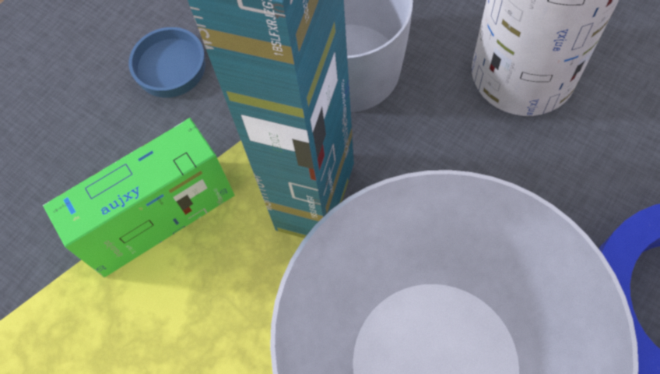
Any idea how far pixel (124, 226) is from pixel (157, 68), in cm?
13.5

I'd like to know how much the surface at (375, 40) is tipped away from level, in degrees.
0

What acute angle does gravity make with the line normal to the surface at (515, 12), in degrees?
90

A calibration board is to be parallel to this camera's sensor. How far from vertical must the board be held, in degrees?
66

